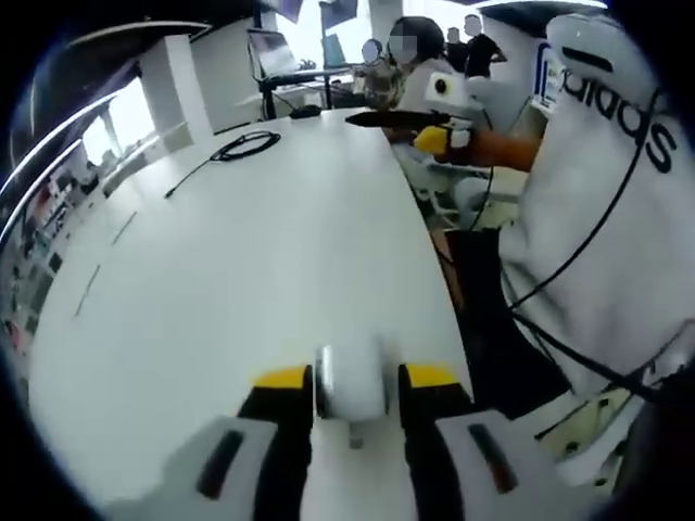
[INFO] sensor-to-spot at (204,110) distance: 305.2 cm
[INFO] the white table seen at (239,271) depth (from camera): 19.8 cm
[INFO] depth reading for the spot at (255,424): 5.6 cm
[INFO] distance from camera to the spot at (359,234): 21.7 cm
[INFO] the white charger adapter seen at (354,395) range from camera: 9.1 cm
